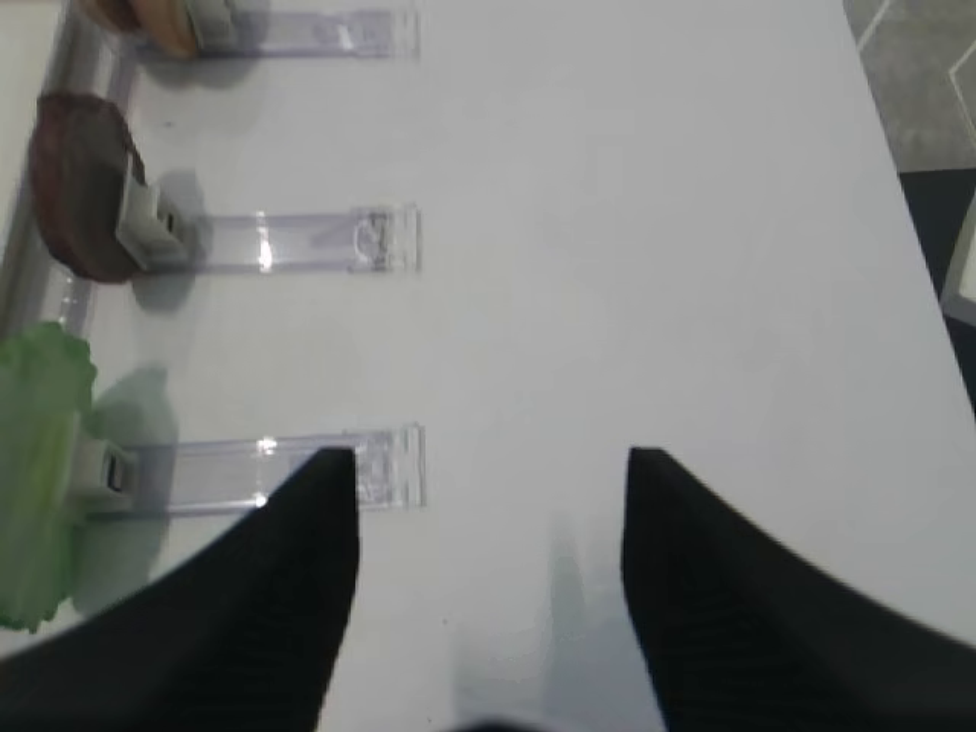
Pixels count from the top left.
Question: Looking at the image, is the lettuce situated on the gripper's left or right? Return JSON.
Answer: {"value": "left"}

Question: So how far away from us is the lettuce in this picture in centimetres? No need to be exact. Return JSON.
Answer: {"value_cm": 28}

